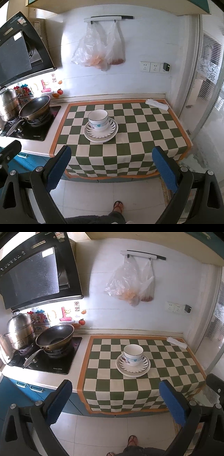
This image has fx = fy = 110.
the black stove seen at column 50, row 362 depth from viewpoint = 65cm
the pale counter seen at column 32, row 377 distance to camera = 54cm
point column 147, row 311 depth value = 82cm
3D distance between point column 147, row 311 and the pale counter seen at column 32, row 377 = 99cm
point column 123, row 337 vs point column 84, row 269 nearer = point column 84, row 269
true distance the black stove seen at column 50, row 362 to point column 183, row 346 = 108cm
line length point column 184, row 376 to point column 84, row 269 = 101cm
